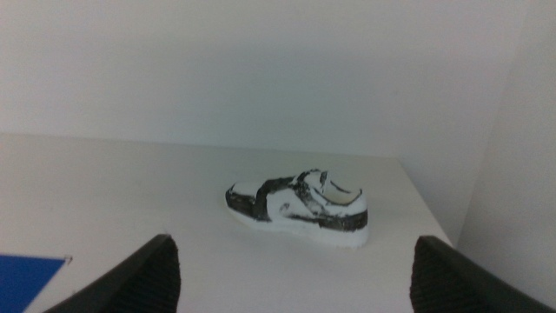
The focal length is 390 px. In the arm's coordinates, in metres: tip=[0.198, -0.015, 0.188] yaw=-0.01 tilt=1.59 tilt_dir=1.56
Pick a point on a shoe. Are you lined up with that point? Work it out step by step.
Shoe: at (299, 206)
Where the gripper would land, going straight down: below the picture
Error right in the picture ≈ 0.017 m
Error up in the picture ≈ 0.280 m
Picture right, in the arm's axes = (cos(yaw), sin(yaw)) = (cos(-0.01), sin(-0.01)) = (1.000, -0.010)
Picture up, in the arm's axes = (-sin(yaw), cos(yaw)) = (0.010, 1.000)
Move = error right × picture right + error up × picture up = 0.017 × (1.000, -0.010) + 0.280 × (0.010, 1.000) = (0.020, 0.280) m
Target = tip + move = (0.198, -0.015) + (0.020, 0.280) = (0.218, 0.265) m
Distance to move = √(0.020² + 0.280²) = 0.281 m
Lined up (within 0.02 m)? 0.281 ≥ 0.02, so no
